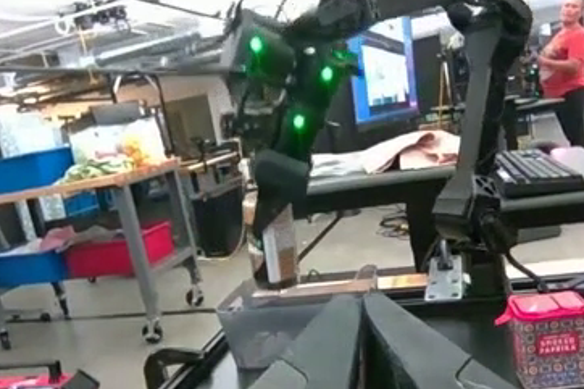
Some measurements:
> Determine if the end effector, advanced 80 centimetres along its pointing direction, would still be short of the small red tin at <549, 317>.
no
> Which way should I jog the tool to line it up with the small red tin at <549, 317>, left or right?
Right, as far as I can tell.
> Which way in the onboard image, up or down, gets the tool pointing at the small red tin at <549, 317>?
Camera frame says down.
